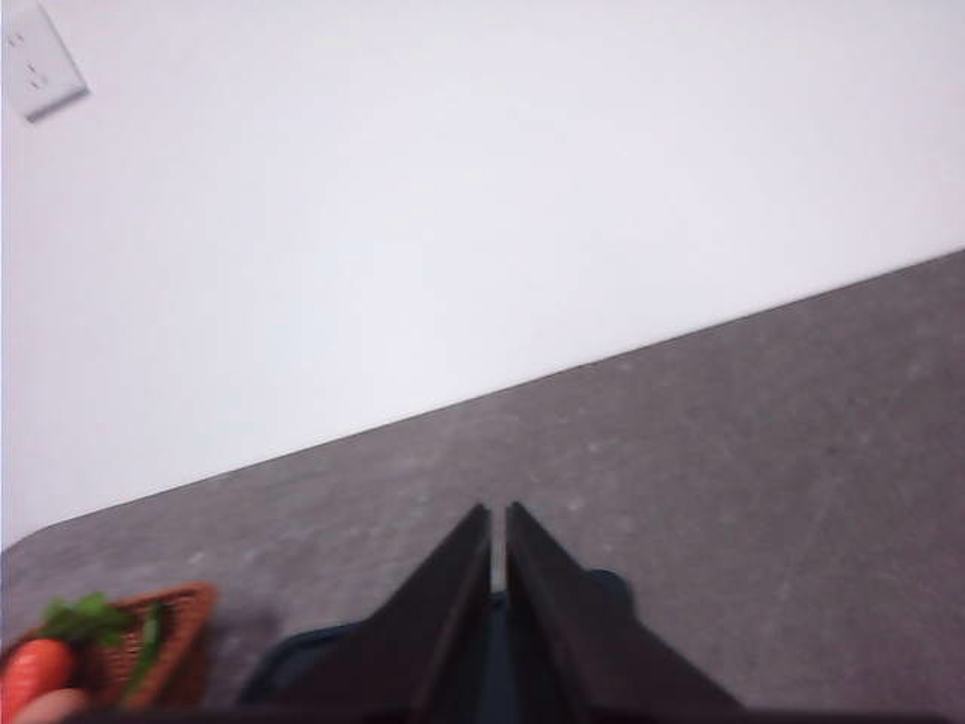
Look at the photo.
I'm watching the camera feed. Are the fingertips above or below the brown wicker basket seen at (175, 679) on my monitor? The fingertips appear above the brown wicker basket seen at (175, 679) in the picture.
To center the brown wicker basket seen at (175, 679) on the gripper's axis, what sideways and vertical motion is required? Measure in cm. It's 20.8 centimeters left and 28.2 centimeters down.
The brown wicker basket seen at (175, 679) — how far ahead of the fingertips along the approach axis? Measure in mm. Something like 235 millimeters.
